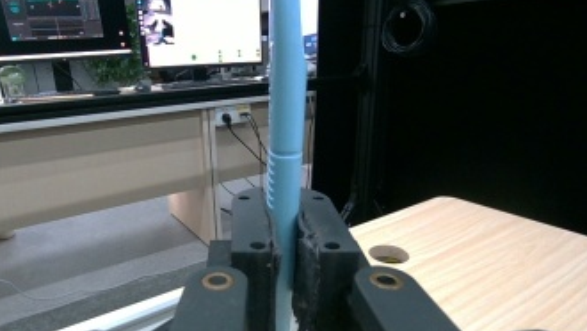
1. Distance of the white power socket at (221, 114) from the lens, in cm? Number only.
164.3
